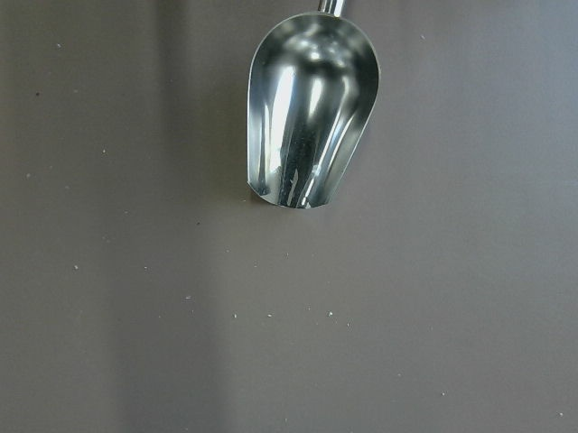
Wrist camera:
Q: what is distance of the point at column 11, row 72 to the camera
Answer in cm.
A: 33.8 cm
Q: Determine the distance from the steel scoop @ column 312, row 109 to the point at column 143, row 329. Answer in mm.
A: 228 mm
